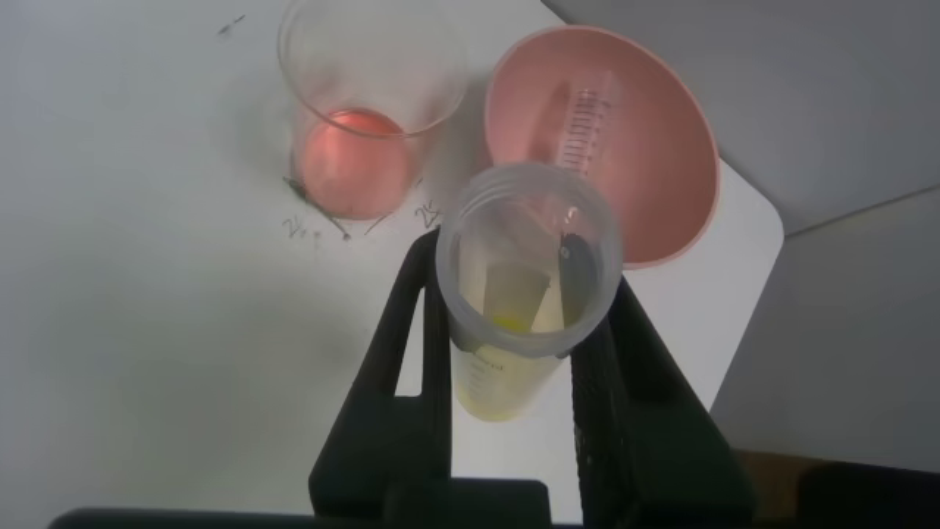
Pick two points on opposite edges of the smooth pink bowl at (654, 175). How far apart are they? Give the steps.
Physical size ≈ 14.9 cm
Opposite edges: (505, 55), (709, 215)
Apparent size = sqrt((709 - 505)^2 + (215 - 55)^2) = 259 px
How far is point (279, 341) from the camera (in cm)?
25.9
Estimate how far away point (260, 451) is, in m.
0.24
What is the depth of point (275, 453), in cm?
24.5
